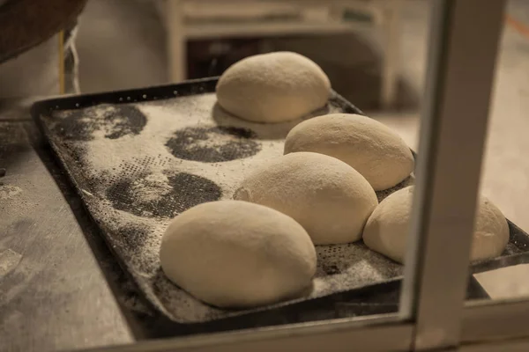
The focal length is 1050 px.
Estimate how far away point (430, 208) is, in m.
0.911
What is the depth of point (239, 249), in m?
1.020
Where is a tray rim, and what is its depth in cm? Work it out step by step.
Position in the image: (160, 94)
Opposite edges: (33, 105), (520, 263)
Apparent size = sqrt((520 - 33)**2 + (263 - 105)**2) = 512 px
Physical size ~ 69.6 cm
Distance = focal length * physical size / apparent size = 1050 * 69.6 / 512 = 142.7 cm
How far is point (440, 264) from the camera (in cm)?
92.9
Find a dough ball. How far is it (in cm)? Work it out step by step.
Position in the image: (237, 253)
Opposite edges: (161, 246), (315, 262)
Apparent size = sqrt((315 - 161)**2 + (262 - 246)**2) = 155 px
Physical size ~ 15.1 cm
Distance = focal length * physical size / apparent size = 1050 * 15.1 / 155 = 102.3 cm
